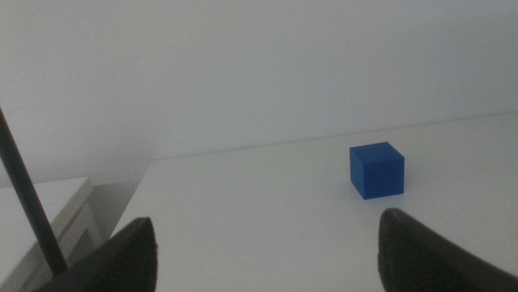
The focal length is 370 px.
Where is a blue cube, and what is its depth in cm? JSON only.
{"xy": [376, 171], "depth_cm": 42.5}
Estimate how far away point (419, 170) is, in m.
0.491
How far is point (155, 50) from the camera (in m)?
0.561
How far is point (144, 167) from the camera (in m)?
0.636
